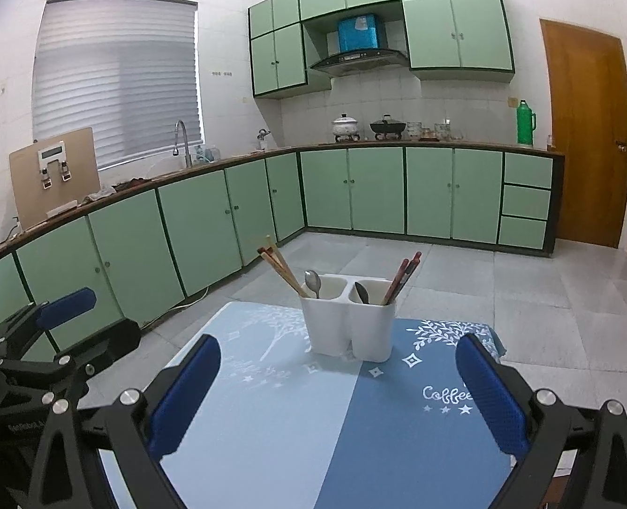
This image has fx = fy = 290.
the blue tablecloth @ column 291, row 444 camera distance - 323 mm
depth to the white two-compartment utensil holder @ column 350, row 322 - 433 mm
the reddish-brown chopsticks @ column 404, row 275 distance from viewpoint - 336 mm
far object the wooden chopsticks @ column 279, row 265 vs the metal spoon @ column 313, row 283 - the metal spoon
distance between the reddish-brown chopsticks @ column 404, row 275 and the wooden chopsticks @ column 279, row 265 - 173 mm
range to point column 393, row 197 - 2145 mm
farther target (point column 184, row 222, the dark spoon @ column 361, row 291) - point column 184, row 222
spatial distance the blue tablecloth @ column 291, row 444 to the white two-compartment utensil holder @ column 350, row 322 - 205 mm
